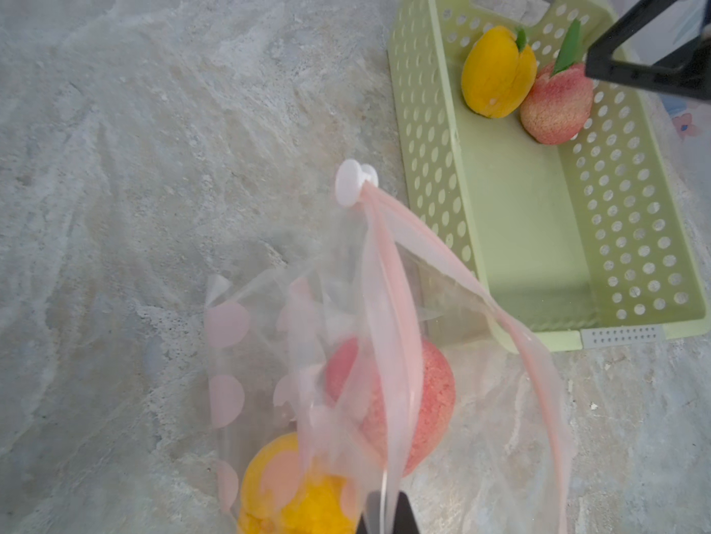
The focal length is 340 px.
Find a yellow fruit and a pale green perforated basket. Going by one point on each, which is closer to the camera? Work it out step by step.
Yellow fruit: at (499, 67), depth: about 29.7 cm
Pale green perforated basket: at (560, 221), depth: about 34.8 cm
Depths: 29.7 < 34.8
Answer: yellow fruit
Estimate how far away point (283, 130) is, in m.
0.256
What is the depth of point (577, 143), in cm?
35.2
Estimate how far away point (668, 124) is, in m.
0.492
